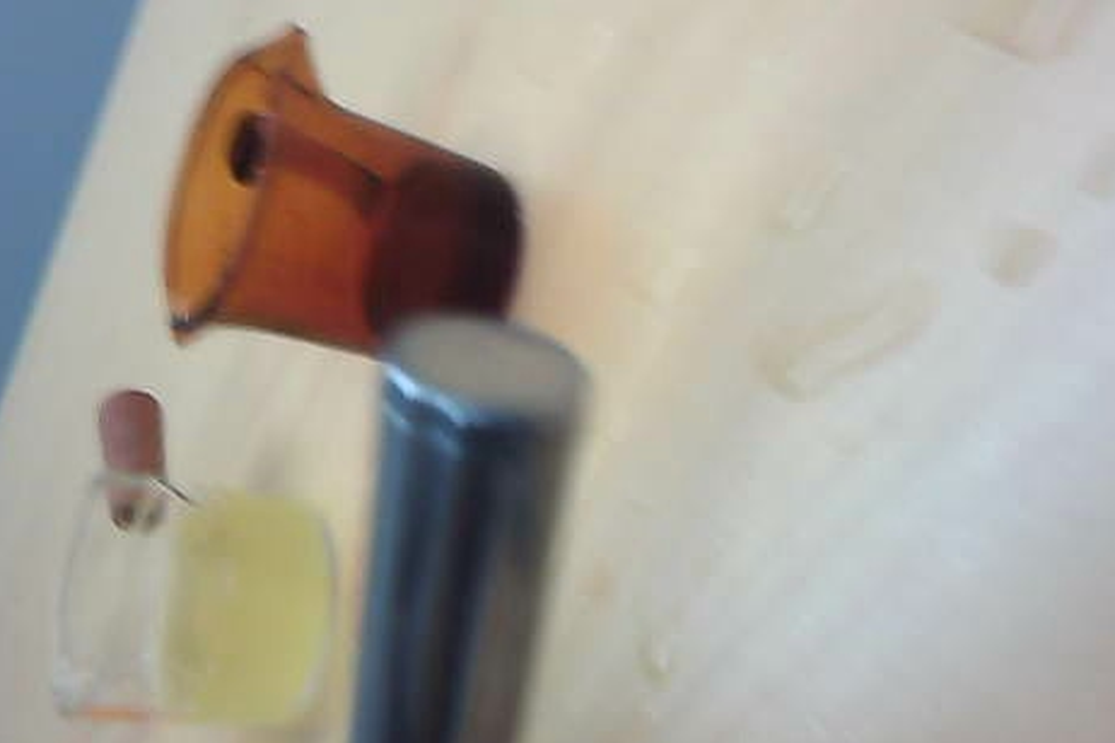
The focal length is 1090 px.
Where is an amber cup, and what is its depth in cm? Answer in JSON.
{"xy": [319, 225], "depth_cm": 21.3}
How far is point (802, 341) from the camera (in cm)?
16.8
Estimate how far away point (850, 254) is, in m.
0.164
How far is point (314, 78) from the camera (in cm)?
22.1
